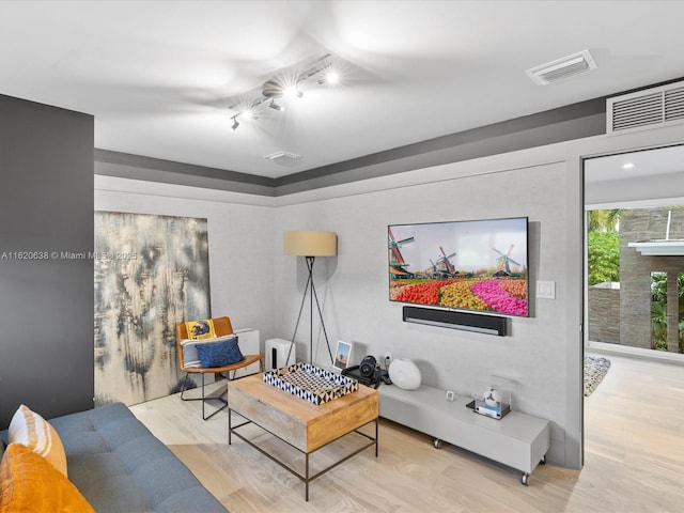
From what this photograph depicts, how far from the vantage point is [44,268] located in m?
2.45

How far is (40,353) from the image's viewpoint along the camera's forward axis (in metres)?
2.43

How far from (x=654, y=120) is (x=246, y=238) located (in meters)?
4.01

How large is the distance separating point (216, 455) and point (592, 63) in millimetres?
3496

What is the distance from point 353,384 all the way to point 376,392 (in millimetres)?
183

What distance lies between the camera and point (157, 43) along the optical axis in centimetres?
183

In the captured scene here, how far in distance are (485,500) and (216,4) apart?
2998mm

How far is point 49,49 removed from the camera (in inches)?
74.7

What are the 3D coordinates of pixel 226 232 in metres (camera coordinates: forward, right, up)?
(4.58, -1.40, 0.29)

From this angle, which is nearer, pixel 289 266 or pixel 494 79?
pixel 494 79

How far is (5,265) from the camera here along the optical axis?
232 centimetres

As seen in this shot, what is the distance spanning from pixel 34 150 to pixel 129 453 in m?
1.97

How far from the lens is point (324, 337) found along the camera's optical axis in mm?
4457

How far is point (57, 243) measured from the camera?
2500mm

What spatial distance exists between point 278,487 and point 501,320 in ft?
6.53

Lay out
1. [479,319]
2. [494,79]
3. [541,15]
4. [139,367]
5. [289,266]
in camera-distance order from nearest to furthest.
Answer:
[541,15]
[494,79]
[479,319]
[139,367]
[289,266]

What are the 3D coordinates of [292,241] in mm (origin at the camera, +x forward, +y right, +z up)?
(4078, -532, 166)

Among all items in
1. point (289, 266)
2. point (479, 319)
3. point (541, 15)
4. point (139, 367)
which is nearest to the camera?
point (541, 15)

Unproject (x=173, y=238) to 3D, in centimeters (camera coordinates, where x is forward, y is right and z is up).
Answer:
(409, -181, 19)

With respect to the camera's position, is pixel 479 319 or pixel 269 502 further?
pixel 479 319

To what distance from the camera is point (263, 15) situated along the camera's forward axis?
1620 millimetres

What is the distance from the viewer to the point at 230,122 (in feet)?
9.68
